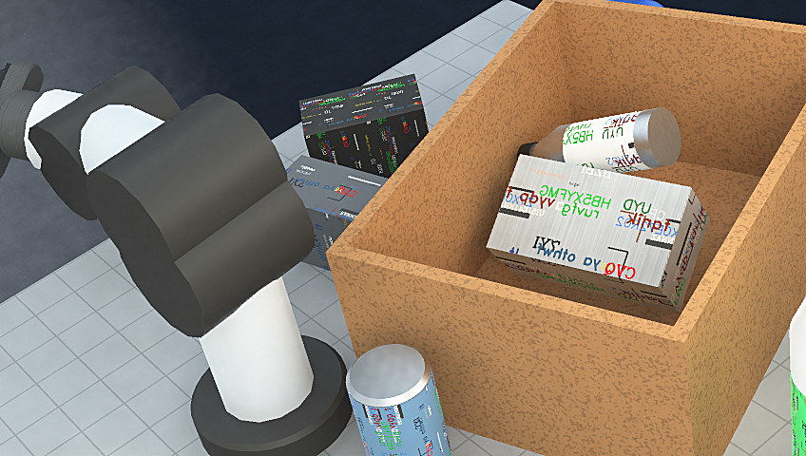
I'd like the distance from the camera to the bottle at pixel (x=613, y=142). 4.1 ft or so.
Distance of the spot at pixel (x=443, y=267) from the lens? That's 4.2 ft.
Compared with the spot at pixel (x=608, y=37), is the spot at pixel (x=596, y=345) farther from the camera? no
Need depth of the box at pixel (x=366, y=125) from the camera. Depth: 4.6 ft.
